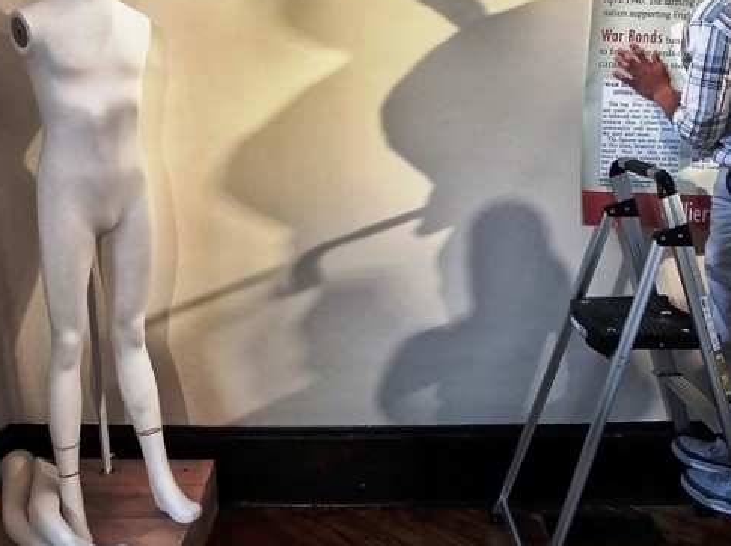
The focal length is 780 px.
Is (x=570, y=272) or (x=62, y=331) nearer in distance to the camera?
(x=62, y=331)

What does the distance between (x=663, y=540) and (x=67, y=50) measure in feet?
6.69

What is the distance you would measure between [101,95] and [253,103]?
0.51 m

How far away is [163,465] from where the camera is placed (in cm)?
205

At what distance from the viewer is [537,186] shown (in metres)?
2.24

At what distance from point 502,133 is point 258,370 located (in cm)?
100

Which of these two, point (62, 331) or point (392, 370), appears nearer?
point (62, 331)

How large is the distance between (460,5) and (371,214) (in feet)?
2.09

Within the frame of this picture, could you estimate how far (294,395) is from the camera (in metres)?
2.37

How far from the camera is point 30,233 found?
2244 mm

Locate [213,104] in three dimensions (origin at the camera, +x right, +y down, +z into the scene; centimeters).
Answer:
(-42, -47, 215)

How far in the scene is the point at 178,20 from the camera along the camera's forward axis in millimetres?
2099

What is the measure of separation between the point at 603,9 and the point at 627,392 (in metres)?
1.14

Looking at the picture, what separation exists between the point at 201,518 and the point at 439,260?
0.97 meters

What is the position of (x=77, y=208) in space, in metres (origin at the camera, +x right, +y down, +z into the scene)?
(-0.65, -0.15, 1.77)

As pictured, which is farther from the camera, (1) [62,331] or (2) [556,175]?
(2) [556,175]

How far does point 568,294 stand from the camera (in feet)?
7.64

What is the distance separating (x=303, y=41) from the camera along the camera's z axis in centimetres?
212

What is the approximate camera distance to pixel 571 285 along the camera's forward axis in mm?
2317

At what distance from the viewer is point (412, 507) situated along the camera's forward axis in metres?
2.44

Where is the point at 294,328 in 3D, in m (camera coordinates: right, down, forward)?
(-0.21, 0.16, 2.32)
